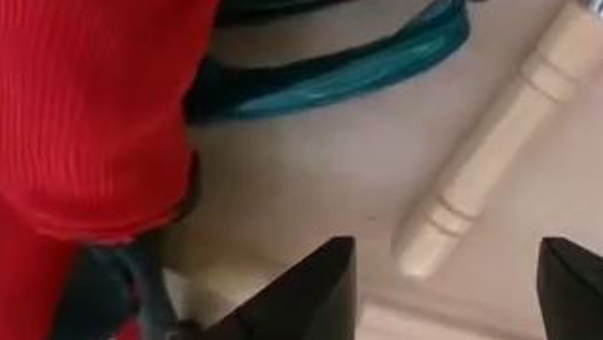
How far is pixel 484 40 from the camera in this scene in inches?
6.83

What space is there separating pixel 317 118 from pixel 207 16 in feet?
0.207

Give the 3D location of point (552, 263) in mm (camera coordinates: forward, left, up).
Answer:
(91, -39, -15)

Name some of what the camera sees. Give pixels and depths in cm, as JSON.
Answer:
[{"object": "wooden-handled metal trowel", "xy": [503, 137], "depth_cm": 16.8}]

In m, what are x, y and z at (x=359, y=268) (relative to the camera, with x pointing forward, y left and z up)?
(0.210, -0.020, -0.034)

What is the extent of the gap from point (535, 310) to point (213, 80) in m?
0.126

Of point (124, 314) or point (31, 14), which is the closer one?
point (31, 14)

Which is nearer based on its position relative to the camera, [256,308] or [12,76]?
[256,308]

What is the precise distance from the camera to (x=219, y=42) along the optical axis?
0.198 metres

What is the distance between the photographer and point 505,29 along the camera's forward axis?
0.171 m

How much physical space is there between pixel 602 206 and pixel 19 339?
16.4cm

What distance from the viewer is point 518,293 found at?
0.195 meters

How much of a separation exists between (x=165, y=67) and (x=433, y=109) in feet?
0.275

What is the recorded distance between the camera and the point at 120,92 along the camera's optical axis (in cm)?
13.4

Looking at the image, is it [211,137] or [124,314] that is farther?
[211,137]

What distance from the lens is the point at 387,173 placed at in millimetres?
196

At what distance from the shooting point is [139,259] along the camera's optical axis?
6.33 inches

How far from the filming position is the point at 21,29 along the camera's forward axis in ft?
0.430
